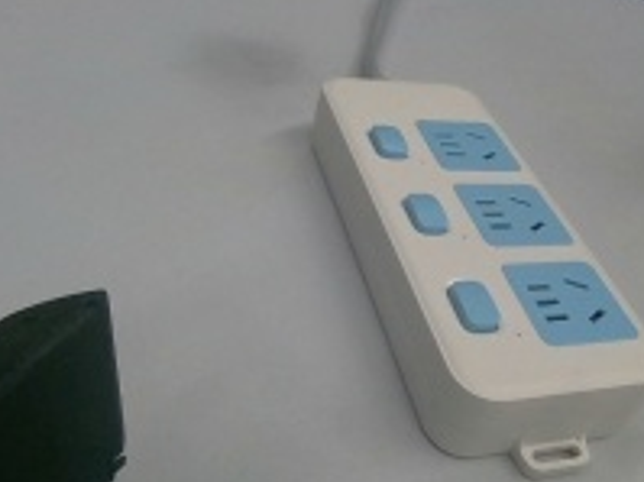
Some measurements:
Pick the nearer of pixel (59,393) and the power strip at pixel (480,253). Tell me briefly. Should be pixel (59,393).
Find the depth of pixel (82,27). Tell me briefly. Close to 34.6 cm.
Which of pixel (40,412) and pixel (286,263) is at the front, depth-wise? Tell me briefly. Pixel (40,412) is nearer.
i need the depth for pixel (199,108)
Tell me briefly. The camera is 30.8 cm from pixel (199,108).
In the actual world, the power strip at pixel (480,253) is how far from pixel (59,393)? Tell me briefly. Roughly 15.9 cm in a straight line.
